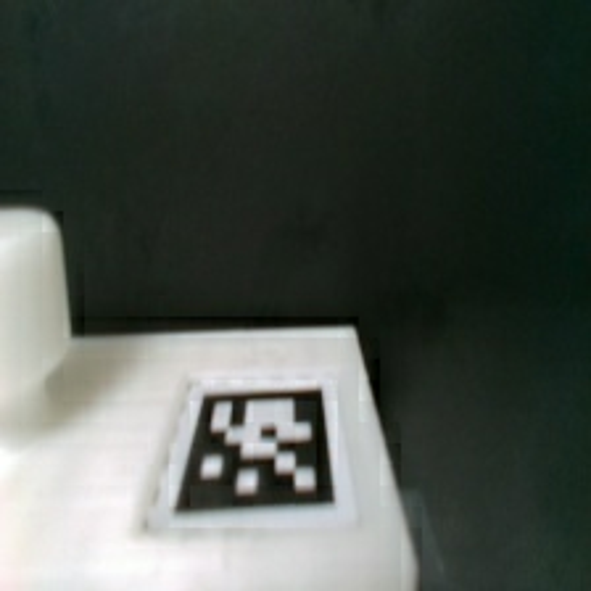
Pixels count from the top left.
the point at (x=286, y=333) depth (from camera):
88 millimetres
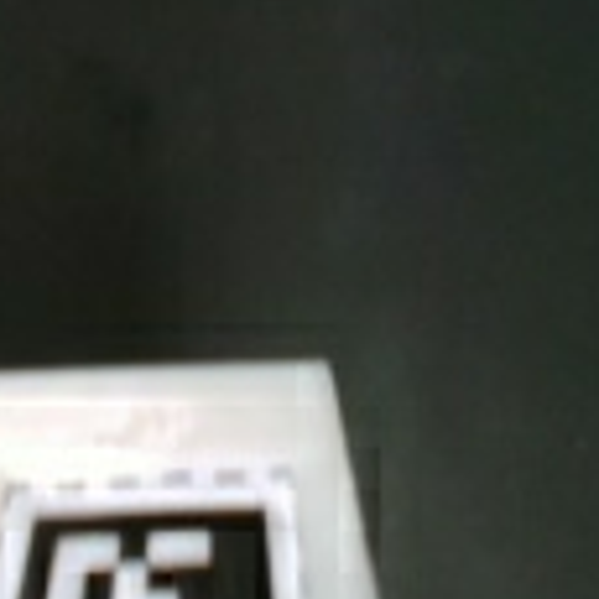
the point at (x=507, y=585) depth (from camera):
153 millimetres
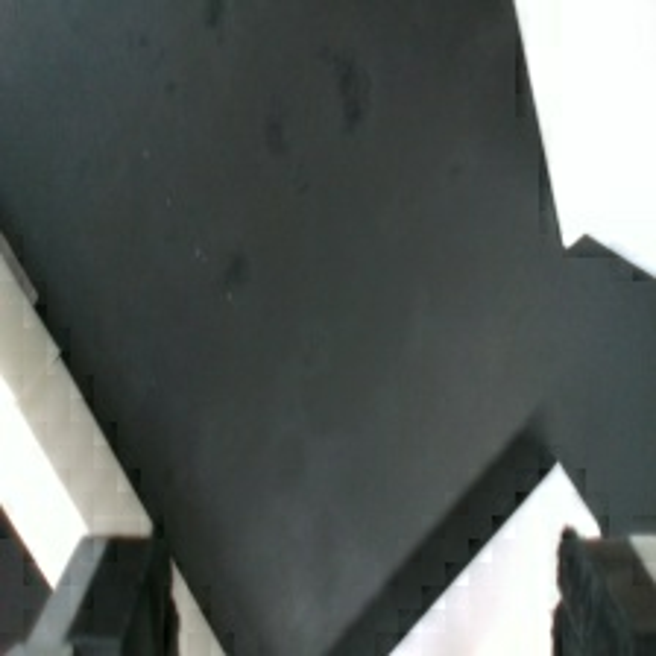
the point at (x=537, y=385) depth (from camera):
201 millimetres
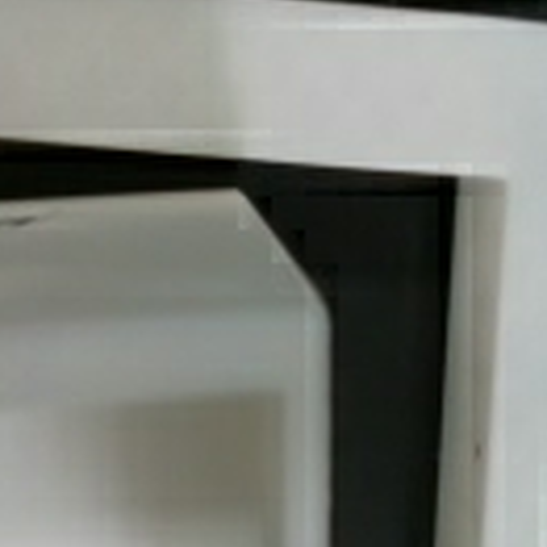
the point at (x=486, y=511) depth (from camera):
161 millimetres
